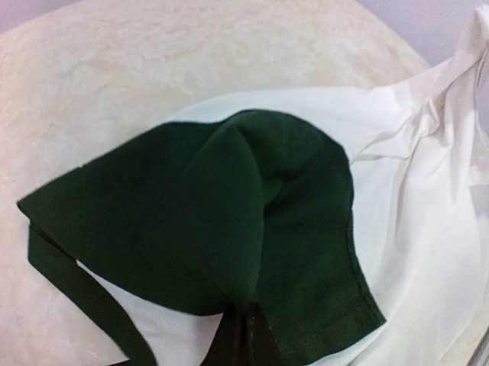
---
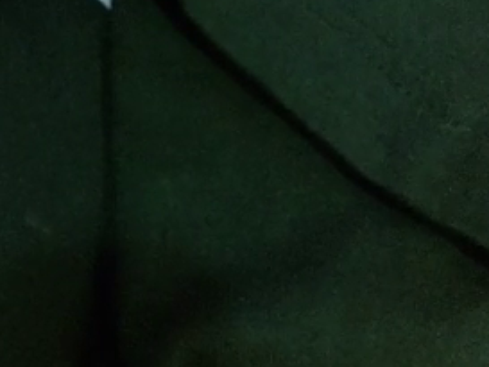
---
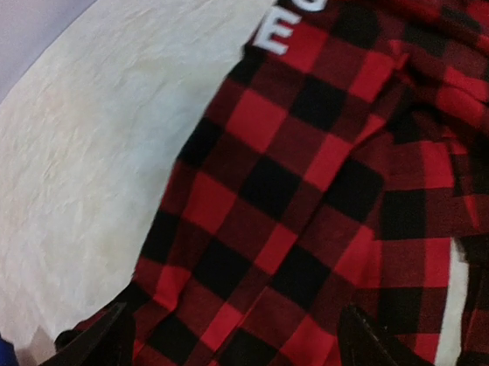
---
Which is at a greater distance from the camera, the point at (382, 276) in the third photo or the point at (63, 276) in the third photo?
the point at (63, 276) in the third photo
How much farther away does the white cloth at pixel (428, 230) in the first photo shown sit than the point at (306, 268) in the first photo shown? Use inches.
approx. 1.7 inches
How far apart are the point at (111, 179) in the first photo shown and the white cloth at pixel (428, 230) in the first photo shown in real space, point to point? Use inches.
approx. 11.5 inches
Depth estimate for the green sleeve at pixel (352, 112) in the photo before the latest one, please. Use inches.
approx. 4.4 inches
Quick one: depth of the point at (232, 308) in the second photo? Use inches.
approx. 4.1 inches
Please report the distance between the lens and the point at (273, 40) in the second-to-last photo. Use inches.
approx. 4.3 inches
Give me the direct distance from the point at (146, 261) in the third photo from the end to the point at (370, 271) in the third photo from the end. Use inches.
approx. 6.8 inches
